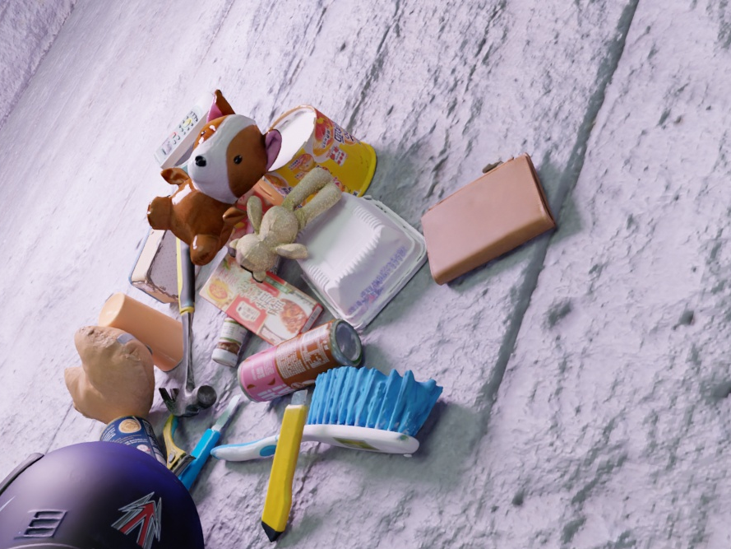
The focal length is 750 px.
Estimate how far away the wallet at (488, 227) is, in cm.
78.5
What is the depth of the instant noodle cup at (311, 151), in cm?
100.4
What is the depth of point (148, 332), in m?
1.056
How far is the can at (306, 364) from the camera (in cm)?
86.1
